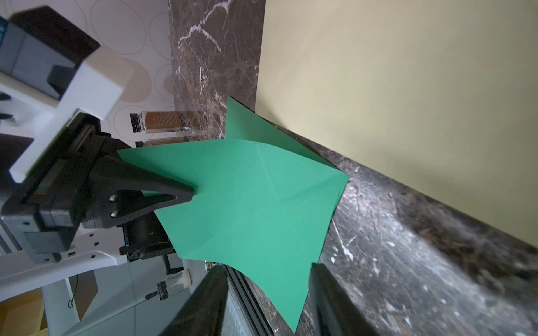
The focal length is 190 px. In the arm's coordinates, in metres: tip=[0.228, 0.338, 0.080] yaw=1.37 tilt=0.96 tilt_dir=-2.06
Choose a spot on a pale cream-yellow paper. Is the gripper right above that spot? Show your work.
Pale cream-yellow paper: at (406, 83)
Where the gripper would land: (346, 229)
Gap right in the picture ~ 0.025 m
Gap up in the picture ~ 0.089 m
Picture right, in the arm's axes = (cos(yaw), sin(yaw)) = (cos(1.37), sin(1.37)) = (0.199, 0.980)
Picture up, in the arm's axes = (-sin(yaw), cos(yaw)) = (-0.980, 0.199)
Move = gap right * picture right + gap up * picture up = 0.025 * (0.199, 0.980) + 0.089 * (-0.980, 0.199) = (-0.082, 0.042) m
Goal = tip + move = (0.228, 0.338) + (-0.082, 0.042) = (0.146, 0.380) m
Length of the move = sqrt((-0.082)**2 + 0.042**2) = 0.092 m
Lined up (within 0.02 m)? 0.092 >= 0.02, so no
